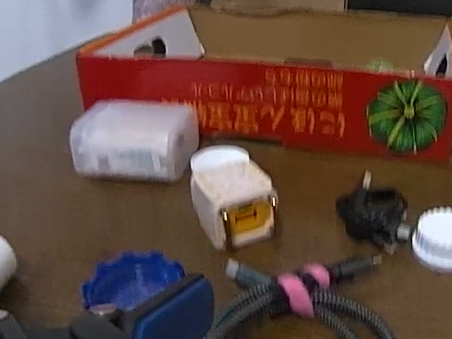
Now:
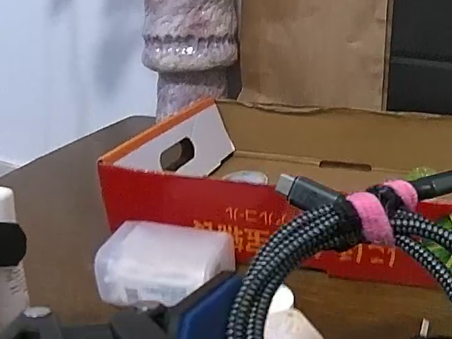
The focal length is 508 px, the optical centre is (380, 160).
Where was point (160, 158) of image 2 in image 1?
[134, 55]
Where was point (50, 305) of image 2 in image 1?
[29, 183]
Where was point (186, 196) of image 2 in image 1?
[155, 78]
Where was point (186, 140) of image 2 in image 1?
[158, 40]
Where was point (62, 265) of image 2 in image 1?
[42, 151]
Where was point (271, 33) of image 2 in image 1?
out of view
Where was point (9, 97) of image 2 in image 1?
out of view
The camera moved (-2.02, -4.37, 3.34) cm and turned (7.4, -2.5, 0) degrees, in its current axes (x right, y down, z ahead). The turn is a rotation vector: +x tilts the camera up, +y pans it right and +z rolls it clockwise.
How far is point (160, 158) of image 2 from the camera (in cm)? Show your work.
In image 1: (134, 55)
Lens distortion: too large to triangulate
Depth by eye ≈ 45.3 cm
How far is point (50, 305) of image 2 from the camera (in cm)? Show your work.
In image 1: (29, 183)
Lens distortion: too large to triangulate
Depth by eye ≈ 29.3 cm
